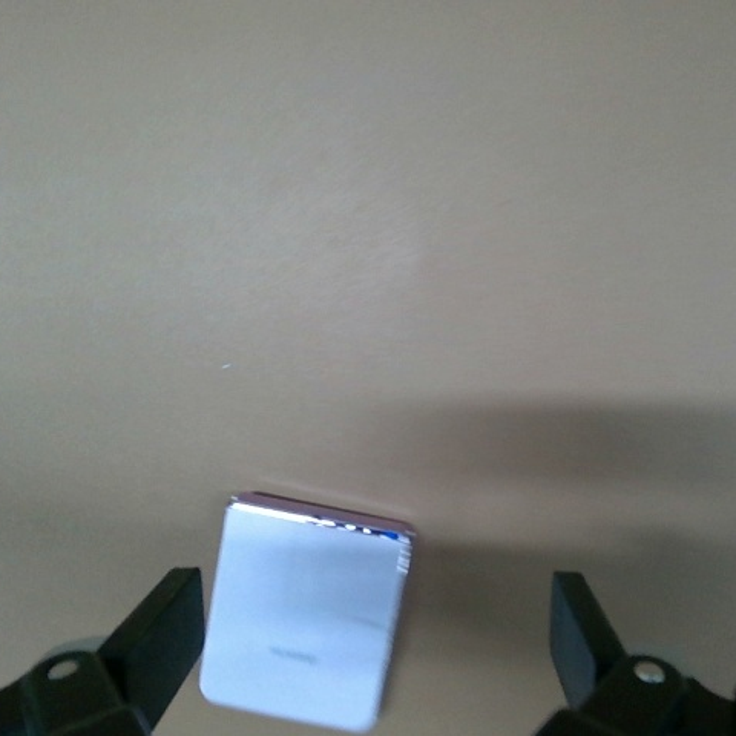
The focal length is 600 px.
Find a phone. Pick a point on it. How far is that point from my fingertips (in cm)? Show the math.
Where the fingertips would meet: at (383, 586), depth ~ 16.4 cm
Phone: at (312, 575), depth ~ 23.2 cm
Forward = object depth - fingertip depth = 23.2 - 16.4 = 6.8 cm
Right of the fingertips ~ -3.3 cm
Down from the fingertips ~ 2.1 cm
Straight-line distance = sqrt(forward**2 + right**2 + down**2) = sqrt(6.8**2 + (-3.3)**2 + 2.1**2) = 7.8 cm
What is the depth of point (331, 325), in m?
0.242
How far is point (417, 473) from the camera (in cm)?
24.3
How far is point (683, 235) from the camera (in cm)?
22.9
